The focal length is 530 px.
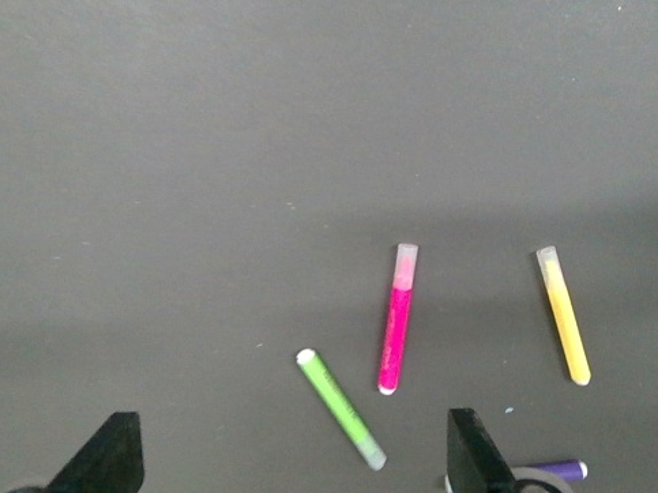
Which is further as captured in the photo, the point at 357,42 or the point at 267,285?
the point at 267,285

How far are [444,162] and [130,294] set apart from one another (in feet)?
0.891

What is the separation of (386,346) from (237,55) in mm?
257

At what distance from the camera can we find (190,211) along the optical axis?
409 mm

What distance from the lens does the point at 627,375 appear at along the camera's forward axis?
471 mm

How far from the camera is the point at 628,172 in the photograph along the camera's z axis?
0.419 meters

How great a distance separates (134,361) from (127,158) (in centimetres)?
17.0

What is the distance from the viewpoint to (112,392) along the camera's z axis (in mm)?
449

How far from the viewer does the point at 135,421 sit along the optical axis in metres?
0.149

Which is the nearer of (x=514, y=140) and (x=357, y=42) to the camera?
(x=357, y=42)

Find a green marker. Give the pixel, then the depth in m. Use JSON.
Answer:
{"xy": [341, 409], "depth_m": 0.452}

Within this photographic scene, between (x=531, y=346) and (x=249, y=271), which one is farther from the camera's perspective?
(x=531, y=346)

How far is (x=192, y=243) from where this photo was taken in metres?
0.416

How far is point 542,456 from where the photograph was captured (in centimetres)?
49.0

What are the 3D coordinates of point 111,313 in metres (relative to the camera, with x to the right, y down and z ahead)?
(-0.178, 0.055, 0.429)

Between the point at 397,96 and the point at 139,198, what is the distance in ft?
0.689

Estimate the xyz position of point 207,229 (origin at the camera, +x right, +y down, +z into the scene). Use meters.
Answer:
(-0.095, -0.013, 0.414)

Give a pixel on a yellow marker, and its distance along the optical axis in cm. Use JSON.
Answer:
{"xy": [563, 316], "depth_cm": 44.1}

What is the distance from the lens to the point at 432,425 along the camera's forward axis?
18.69 inches
